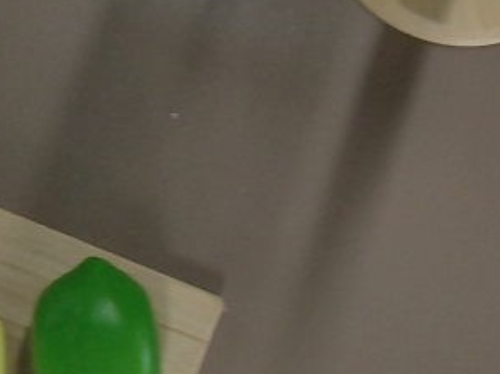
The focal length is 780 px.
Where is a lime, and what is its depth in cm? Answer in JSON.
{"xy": [97, 352], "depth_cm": 29.2}
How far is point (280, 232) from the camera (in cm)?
36.7
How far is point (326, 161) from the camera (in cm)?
37.3
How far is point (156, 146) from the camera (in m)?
0.360
